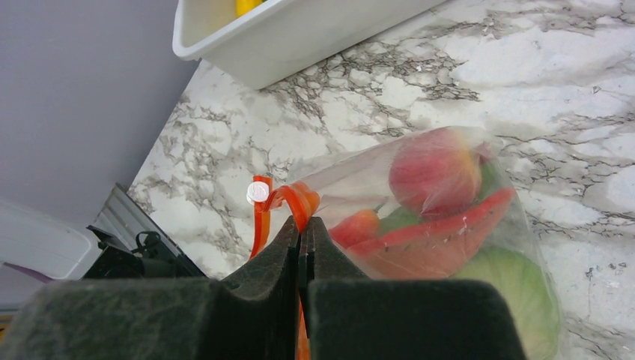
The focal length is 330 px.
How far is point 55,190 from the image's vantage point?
2.005 ft

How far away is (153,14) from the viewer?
0.608m

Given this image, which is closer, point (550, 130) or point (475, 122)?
point (550, 130)

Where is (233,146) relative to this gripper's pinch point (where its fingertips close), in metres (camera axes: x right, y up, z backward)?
(-0.140, 0.078, -0.399)

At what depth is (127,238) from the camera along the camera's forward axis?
2.028ft

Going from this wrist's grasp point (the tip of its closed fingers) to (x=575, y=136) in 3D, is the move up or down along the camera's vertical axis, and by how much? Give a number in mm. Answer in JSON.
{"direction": "up", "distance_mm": 63}

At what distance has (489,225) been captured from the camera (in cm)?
30.9

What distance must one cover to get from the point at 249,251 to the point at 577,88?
0.435m

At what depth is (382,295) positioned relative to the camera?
3.3 cm

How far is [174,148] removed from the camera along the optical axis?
2.065 feet

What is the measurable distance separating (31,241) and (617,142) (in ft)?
2.001

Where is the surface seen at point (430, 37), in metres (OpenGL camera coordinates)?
(0.145, 0.189, -0.424)

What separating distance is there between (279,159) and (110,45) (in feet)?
1.293

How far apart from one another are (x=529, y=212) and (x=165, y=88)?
685 millimetres

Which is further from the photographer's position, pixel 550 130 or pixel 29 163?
pixel 29 163

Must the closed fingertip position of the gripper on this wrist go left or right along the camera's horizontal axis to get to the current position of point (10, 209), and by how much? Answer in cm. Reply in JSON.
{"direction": "left", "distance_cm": 32.4}

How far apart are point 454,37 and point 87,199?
0.731 metres

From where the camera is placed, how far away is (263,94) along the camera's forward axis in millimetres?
550

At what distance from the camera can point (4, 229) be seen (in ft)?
1.112

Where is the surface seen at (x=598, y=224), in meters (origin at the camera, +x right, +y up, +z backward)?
(0.248, -0.038, -0.285)

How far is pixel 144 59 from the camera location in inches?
24.78

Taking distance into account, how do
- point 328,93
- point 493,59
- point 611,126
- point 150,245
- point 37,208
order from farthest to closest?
point 37,208 > point 150,245 > point 328,93 > point 493,59 > point 611,126

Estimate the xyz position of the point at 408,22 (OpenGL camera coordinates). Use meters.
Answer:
(0.123, 0.221, -0.447)

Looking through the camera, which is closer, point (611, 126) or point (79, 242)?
point (611, 126)

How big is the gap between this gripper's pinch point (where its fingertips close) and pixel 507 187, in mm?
257

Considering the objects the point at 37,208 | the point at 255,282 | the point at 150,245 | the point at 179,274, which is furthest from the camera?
the point at 37,208
